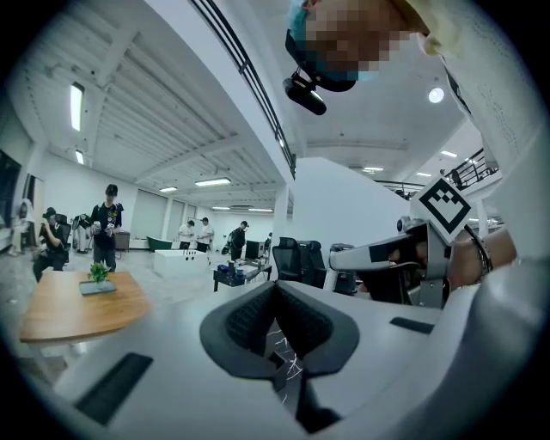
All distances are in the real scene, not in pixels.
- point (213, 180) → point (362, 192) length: 4.03 metres
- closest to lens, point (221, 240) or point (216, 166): point (216, 166)
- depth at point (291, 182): 3.55 metres
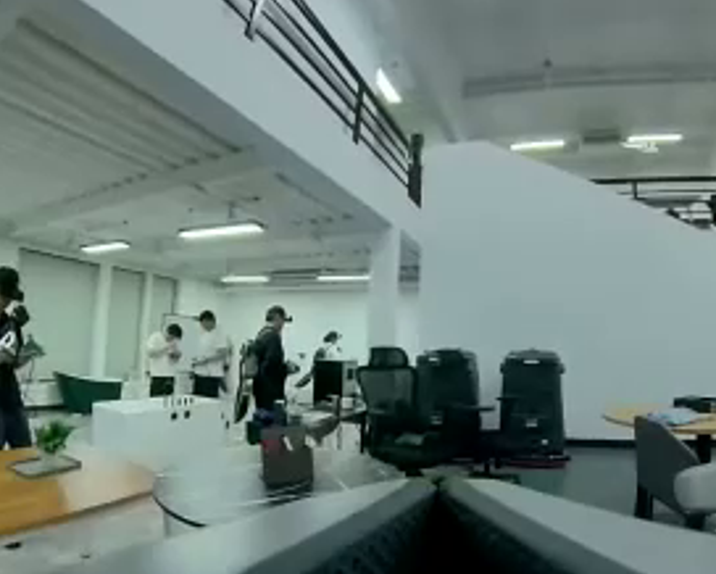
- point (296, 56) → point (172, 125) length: 1.21 metres
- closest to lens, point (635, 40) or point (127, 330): point (635, 40)
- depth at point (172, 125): 2.50 metres
